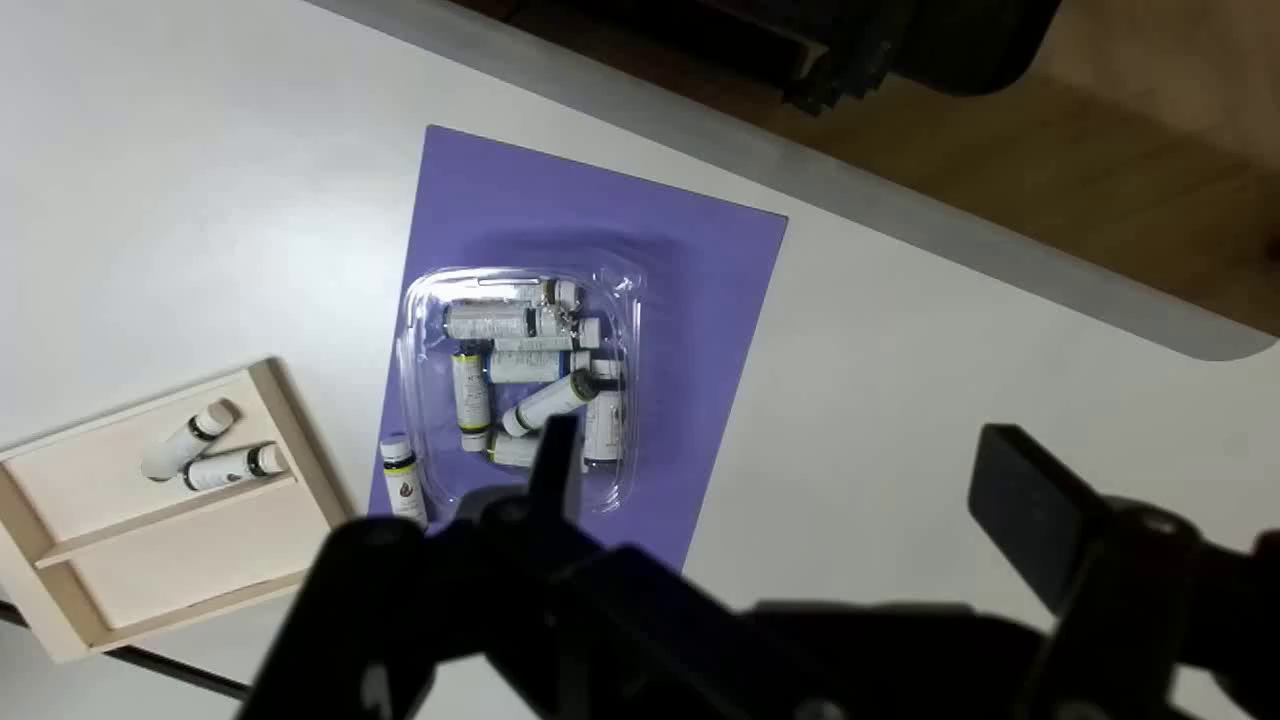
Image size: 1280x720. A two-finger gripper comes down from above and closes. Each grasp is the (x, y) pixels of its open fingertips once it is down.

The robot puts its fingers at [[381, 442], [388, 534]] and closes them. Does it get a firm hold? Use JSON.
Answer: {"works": false, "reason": "finger_hits_object"}

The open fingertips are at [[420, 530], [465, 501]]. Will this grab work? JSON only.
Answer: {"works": false, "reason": "misses"}

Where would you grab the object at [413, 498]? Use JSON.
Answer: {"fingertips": [[381, 470], [434, 465]]}

